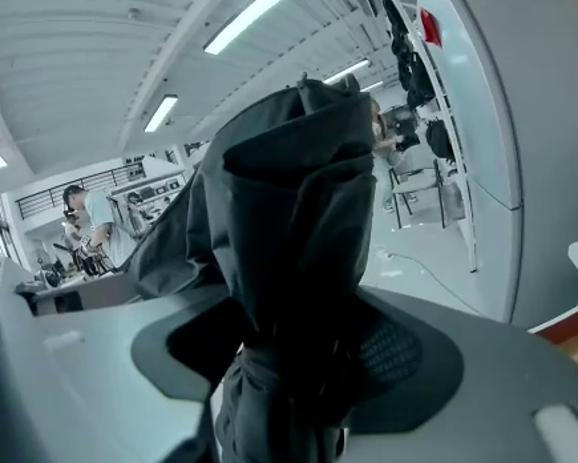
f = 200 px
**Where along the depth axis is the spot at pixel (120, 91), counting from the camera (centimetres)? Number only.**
190.1

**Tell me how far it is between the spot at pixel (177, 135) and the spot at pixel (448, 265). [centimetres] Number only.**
531.1

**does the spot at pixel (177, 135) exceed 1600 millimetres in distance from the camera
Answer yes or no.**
Yes

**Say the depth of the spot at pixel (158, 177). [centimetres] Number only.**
382.3

